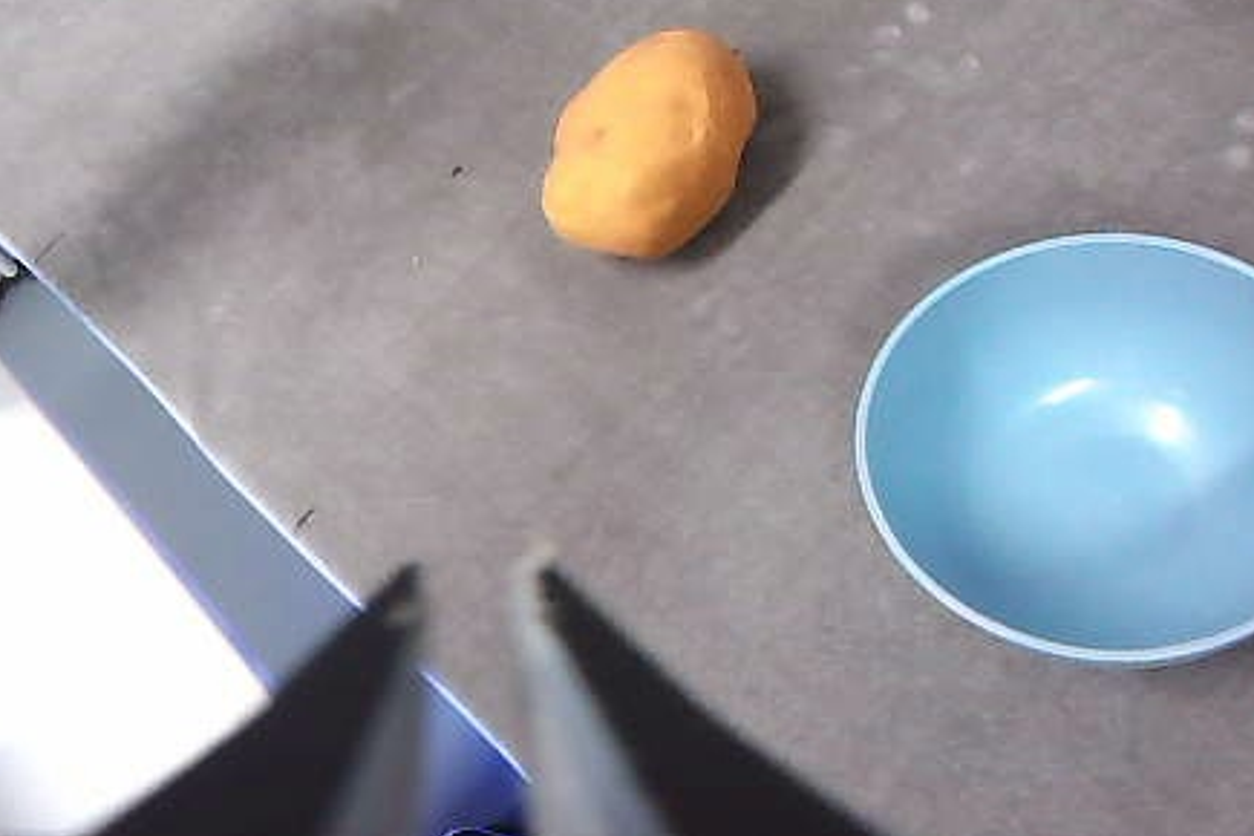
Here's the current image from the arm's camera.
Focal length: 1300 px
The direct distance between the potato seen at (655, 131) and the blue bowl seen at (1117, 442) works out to 6.8 inches.
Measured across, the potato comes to 2.6 inches.
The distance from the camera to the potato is 17.5 inches.
